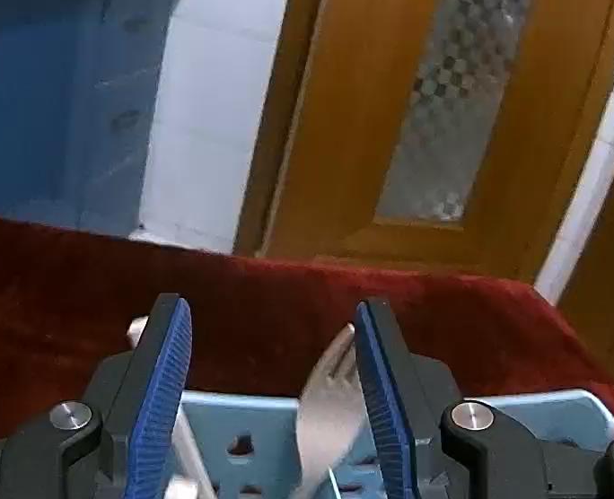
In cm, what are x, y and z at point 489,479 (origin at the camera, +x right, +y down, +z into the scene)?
(2.6, 3.4, 7.2)

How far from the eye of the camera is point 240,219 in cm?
158.5

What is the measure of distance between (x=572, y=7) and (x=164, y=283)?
1.193 m

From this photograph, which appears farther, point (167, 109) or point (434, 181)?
point (167, 109)

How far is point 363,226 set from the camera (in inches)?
50.75

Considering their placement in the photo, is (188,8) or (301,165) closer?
(301,165)

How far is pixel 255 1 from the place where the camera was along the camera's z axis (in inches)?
50.83

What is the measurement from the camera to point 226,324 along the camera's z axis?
1.282ft

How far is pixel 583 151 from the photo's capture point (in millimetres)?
1324

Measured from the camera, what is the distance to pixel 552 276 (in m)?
1.458

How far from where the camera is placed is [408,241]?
53.03 inches

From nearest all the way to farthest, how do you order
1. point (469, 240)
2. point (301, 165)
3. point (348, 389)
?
point (348, 389) → point (301, 165) → point (469, 240)

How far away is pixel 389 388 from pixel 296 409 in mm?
98

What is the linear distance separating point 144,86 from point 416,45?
0.682m

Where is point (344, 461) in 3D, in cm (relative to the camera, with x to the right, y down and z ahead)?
(1.5, 8.4, 20.9)

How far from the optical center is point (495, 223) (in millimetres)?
1389

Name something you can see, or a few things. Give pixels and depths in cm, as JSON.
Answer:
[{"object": "fork", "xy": [324, 415], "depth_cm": 18.7}, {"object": "red cloth", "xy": [21, 298], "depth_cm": 34.5}]

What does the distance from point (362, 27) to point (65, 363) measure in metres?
0.921
